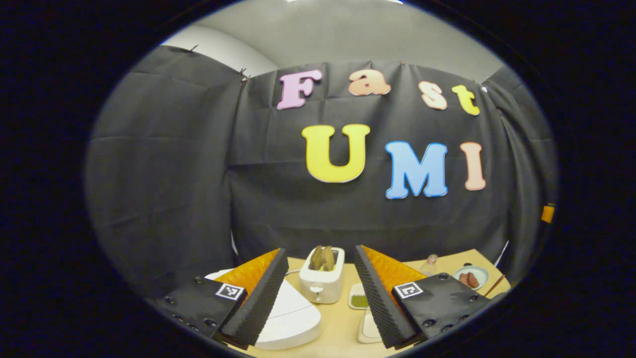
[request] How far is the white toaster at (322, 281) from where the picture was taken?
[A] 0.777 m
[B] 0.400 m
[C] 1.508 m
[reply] [B]
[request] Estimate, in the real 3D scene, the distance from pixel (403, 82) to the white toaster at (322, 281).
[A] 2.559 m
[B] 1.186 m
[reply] [B]
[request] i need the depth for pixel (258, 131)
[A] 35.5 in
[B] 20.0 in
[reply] [A]
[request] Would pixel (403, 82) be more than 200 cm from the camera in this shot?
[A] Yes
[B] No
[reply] [B]
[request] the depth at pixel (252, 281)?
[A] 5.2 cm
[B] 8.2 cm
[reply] [B]
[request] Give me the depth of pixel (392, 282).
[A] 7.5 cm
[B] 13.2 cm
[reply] [A]
